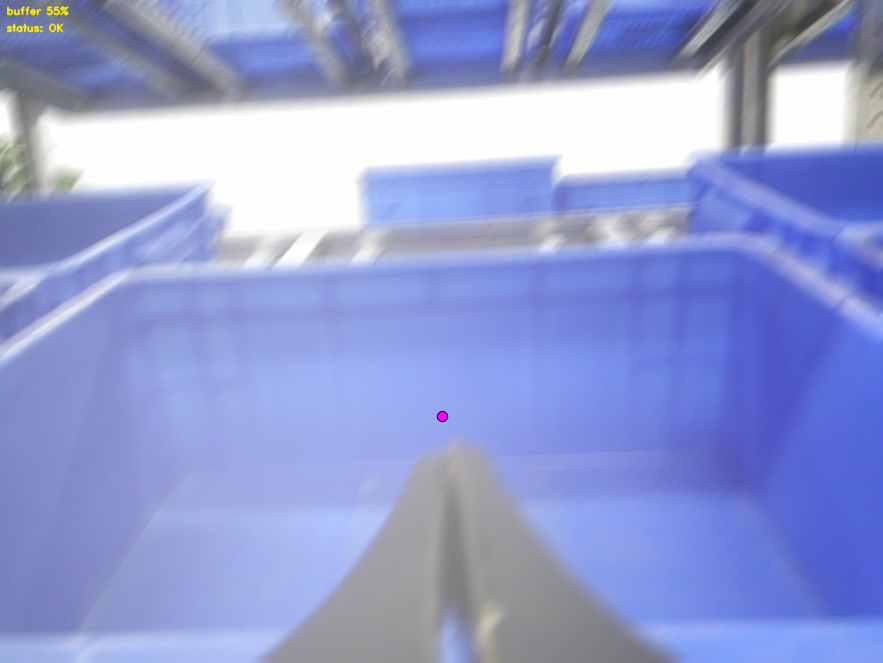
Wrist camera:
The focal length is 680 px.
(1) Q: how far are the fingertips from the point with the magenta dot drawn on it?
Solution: 36.8 centimeters
